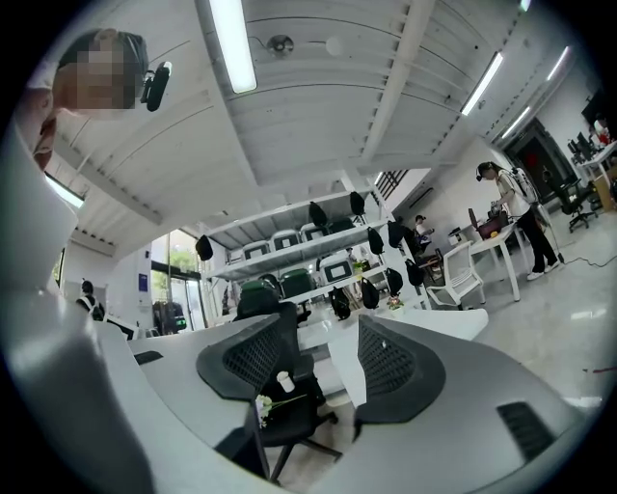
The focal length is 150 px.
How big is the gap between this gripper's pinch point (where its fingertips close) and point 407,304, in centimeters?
146.6

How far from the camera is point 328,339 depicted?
108.2 centimetres

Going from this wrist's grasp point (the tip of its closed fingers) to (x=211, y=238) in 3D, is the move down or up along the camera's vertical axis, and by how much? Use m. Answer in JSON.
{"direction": "up", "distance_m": 0.141}

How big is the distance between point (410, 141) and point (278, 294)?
3402mm

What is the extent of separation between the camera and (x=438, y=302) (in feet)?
4.250

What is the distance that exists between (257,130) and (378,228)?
184.6 cm

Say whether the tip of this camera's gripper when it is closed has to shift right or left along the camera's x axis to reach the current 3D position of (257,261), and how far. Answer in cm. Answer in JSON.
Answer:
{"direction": "left", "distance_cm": 47.9}

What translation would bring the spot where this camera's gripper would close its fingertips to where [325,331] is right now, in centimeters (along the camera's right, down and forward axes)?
(12.5, 72.6, 112.5)

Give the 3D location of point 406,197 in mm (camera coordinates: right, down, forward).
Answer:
(2934, -1555, 3981)

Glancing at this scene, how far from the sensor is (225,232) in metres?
1.386

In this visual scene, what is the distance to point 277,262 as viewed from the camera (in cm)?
154.8

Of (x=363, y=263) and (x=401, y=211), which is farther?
(x=401, y=211)

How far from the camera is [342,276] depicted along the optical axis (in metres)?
1.293

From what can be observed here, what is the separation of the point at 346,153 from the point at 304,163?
76.2 centimetres

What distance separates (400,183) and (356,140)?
2875 millimetres

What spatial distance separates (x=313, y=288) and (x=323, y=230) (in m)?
0.593

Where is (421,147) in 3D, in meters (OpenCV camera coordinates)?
(2.309, -2.113, 2.292)

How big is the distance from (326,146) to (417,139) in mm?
1922

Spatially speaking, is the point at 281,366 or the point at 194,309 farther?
the point at 194,309

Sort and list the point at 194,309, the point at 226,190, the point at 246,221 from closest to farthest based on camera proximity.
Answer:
the point at 246,221
the point at 226,190
the point at 194,309

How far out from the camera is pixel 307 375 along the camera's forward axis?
0.509 meters

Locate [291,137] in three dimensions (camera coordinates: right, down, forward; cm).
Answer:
(-28.2, -147.2, 168.1)

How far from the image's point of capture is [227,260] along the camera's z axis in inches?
71.76

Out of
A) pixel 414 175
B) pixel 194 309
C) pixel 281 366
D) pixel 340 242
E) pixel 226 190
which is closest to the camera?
pixel 281 366

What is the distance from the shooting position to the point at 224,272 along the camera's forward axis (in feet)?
4.061

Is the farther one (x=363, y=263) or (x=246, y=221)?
(x=363, y=263)

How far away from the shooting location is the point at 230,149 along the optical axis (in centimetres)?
152.2
